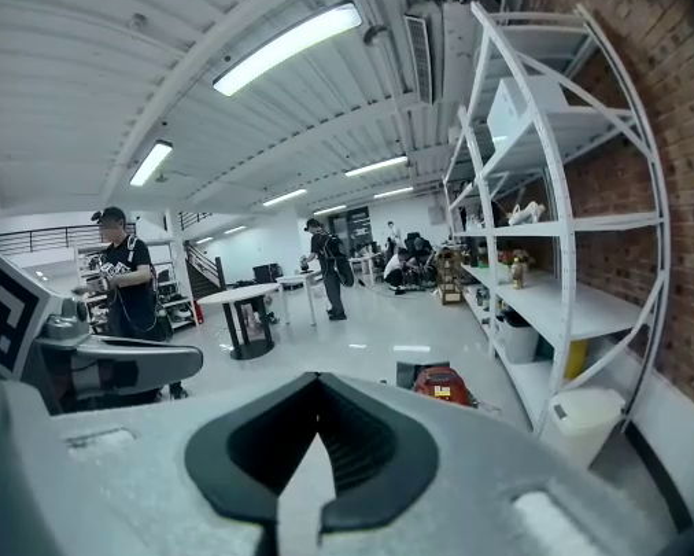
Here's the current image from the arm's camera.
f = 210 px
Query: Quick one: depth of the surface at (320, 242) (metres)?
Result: 2.795
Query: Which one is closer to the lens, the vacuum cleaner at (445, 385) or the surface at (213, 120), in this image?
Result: vacuum cleaner at (445, 385)
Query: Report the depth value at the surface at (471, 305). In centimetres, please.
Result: 232.3
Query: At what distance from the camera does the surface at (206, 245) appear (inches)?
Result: 186.1
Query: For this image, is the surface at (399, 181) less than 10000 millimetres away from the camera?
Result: Yep
